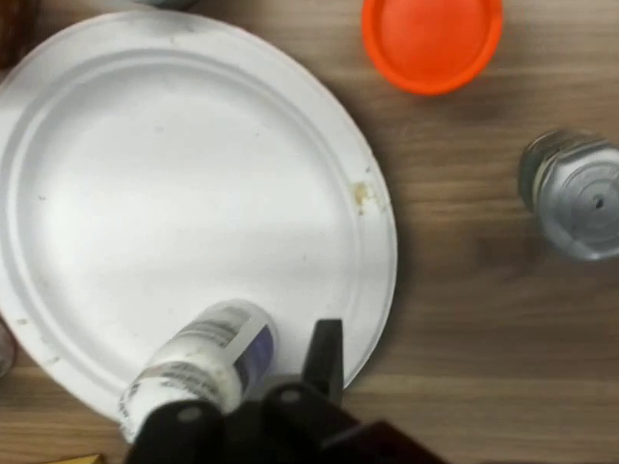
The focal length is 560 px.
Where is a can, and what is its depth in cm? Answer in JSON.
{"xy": [590, 190], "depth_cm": 20.5}
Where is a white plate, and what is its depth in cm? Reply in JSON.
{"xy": [177, 188], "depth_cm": 28.8}
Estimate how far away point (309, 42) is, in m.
0.261
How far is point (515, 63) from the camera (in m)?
0.254
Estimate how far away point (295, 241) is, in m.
0.290
